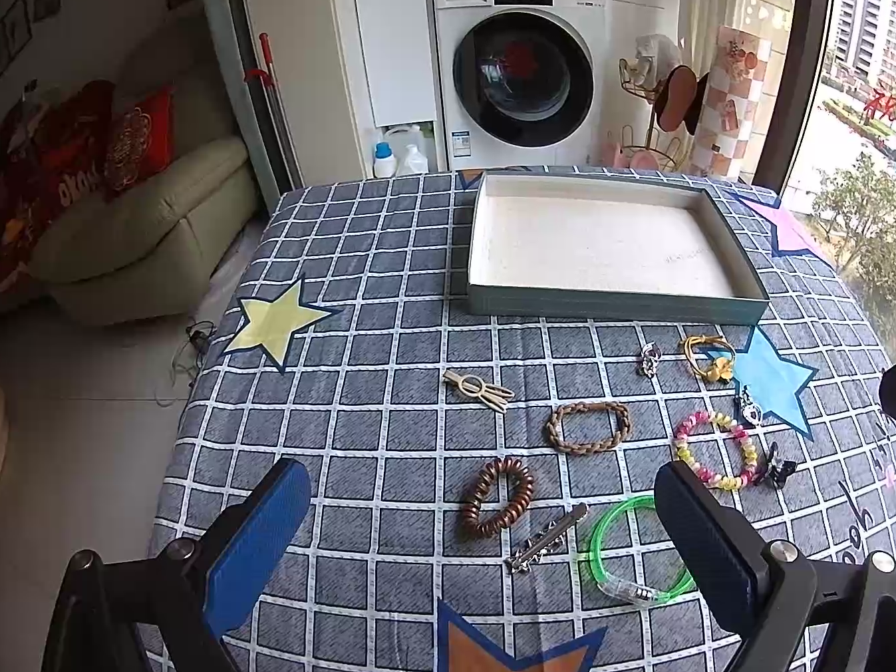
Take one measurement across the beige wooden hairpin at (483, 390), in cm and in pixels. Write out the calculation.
Real span ~ 5.3 cm
Edge pixels: (445, 372), (507, 402)
Span in pixels = sqrt((507 - 445)**2 + (402 - 372)**2) = 69 px
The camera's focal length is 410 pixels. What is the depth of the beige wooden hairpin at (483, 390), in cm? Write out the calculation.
Depth = focal length * real span / span in pixels = 410 * 5.3 / 69 = 31.5 cm
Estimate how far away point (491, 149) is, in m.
1.454
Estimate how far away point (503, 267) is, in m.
0.404
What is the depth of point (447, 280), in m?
0.400
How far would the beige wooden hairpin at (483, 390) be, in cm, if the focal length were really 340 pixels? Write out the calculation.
Depth = focal length * real span / span in pixels = 340 * 5.3 / 69 = 26.1 cm
